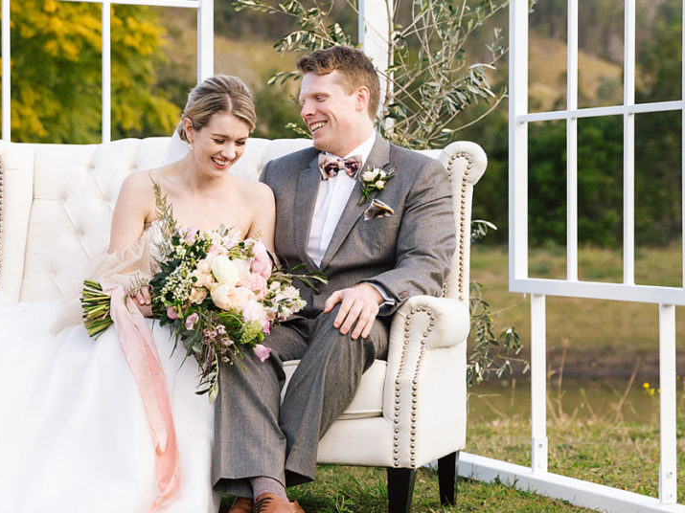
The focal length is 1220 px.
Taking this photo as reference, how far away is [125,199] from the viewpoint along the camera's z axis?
3.58 meters

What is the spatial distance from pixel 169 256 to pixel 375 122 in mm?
899

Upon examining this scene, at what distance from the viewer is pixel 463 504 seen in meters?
3.78

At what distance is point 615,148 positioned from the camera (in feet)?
69.1

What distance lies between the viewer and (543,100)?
66.5ft

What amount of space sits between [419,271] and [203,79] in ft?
3.51

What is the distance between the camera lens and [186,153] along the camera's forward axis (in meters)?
3.86

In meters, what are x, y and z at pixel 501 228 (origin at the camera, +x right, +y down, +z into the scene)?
(2.57, -0.46, 19.83)

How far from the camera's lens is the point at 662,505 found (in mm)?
3490

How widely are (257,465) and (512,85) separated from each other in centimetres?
153

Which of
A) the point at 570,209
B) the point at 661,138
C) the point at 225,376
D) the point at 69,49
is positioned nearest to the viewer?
the point at 225,376

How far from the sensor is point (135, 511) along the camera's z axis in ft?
10.1

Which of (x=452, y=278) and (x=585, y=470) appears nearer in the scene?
(x=452, y=278)

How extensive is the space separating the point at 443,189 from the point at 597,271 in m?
17.8

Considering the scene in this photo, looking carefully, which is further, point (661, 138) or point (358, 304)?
point (661, 138)

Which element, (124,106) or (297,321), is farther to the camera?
(124,106)

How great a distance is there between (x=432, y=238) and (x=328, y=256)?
306mm

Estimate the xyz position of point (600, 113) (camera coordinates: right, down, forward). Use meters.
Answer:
(0.80, -0.45, 3.81)

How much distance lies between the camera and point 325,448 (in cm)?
328

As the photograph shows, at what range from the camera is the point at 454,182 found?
3.68 m

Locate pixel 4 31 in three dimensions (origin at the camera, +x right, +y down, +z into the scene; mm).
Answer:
(-1211, -808, 4344)

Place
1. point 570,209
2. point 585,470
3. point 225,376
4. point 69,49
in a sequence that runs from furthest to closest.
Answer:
point 69,49
point 585,470
point 570,209
point 225,376

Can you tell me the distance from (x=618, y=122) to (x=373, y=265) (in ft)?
63.5
